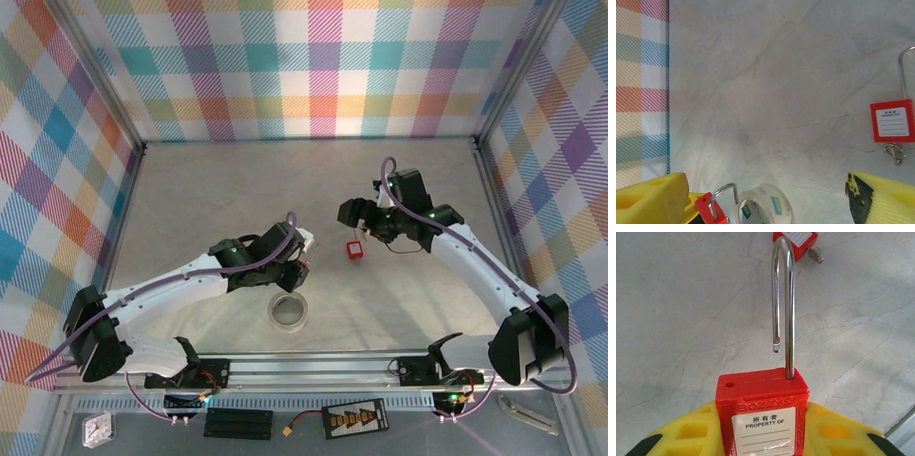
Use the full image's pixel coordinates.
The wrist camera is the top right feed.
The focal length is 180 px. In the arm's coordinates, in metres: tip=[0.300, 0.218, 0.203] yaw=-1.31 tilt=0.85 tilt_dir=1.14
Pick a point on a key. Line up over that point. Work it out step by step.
Key: at (895, 153)
Going straight down, the gripper lands at: (863, 143)
Error right in the image ≈ 0.033 m
Error up in the image ≈ -0.009 m
Image right, in the arm's axes = (cos(yaw), sin(yaw)) = (cos(-1.31), sin(-1.31)) = (0.258, -0.966)
Image up, in the arm's axes = (-sin(yaw), cos(yaw)) = (0.966, 0.258)
Move = error right × image right + error up × image up = 0.033 × (0.258, -0.966) + (-0.009) × (0.966, 0.258) = (0.000, -0.034) m
New position = tip + move = (0.300, 0.218) + (0.000, -0.034) = (0.300, 0.184) m
Length of the move = √(0.000² + (-0.034)²) = 0.034 m
Already lined up (within 0.02 m)? 0.034 ≥ 0.02, so no
